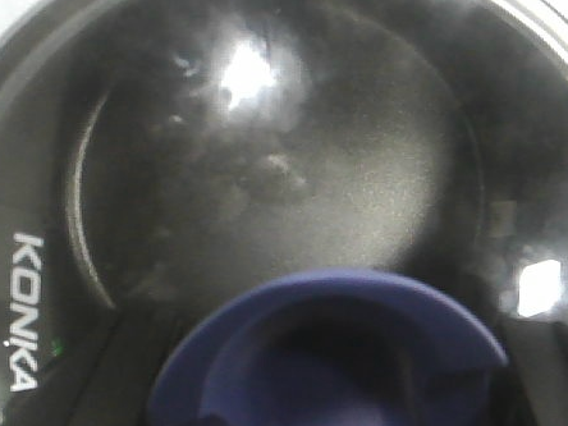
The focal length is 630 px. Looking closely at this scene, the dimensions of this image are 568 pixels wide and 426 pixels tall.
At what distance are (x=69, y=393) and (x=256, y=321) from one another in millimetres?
27

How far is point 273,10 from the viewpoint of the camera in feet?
0.650

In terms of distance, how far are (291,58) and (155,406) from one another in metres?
0.137

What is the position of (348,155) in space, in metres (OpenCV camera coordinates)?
(0.022, -0.020, 0.213)

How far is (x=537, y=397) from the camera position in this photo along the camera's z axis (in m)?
0.087

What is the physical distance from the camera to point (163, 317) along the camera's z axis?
4.17 inches

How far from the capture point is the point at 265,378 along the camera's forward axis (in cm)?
10.3

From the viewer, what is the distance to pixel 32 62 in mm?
149

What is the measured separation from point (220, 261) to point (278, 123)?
0.171ft

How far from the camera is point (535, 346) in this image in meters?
0.097

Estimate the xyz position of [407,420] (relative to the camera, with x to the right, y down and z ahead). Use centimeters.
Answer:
(2.0, 3.4, 10.2)

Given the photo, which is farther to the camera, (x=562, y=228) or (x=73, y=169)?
(x=73, y=169)

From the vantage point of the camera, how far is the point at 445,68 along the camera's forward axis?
0.202 meters

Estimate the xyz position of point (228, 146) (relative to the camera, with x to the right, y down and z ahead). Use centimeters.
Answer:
(-1.8, -2.2, 21.1)

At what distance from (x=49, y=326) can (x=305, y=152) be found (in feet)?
0.309

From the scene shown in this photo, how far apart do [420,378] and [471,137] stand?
0.428ft

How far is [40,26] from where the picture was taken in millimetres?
145

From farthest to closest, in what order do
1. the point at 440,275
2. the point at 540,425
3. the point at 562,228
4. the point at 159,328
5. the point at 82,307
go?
the point at 440,275, the point at 82,307, the point at 562,228, the point at 159,328, the point at 540,425

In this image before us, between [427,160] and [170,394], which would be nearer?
[170,394]

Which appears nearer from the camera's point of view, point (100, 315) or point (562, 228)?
point (562, 228)

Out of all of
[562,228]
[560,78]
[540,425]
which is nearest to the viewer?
[540,425]

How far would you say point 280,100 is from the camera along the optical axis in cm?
20.7

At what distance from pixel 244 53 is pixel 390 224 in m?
0.077
